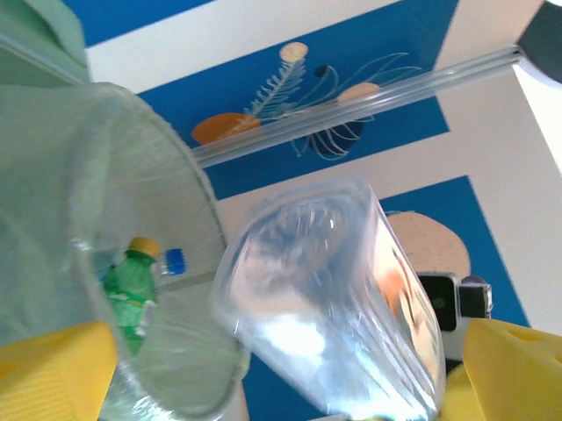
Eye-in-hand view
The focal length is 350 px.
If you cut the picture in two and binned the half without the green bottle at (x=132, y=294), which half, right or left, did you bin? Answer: Right.
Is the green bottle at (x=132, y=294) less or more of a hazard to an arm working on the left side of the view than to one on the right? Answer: More.
